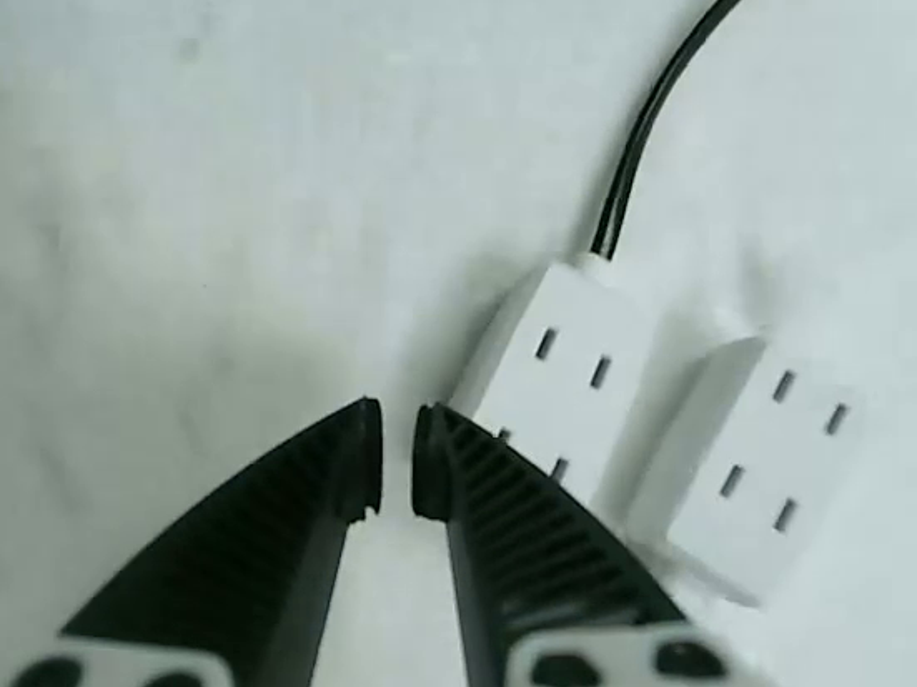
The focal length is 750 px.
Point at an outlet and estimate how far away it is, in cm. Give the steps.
Position in the image: (555, 373)
Opposite edges: (492, 318), (632, 405)
Span in pixels = √((632 - 492)² + (405 - 318)²) = 165 px
Physical span ≈ 3.3 cm
Distance from the camera = focal length × physical span / span in pixels = 750 × 3.3 / 165 = 15.0 cm
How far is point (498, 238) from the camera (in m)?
0.167
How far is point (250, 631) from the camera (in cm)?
8.3
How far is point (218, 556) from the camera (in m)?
0.094
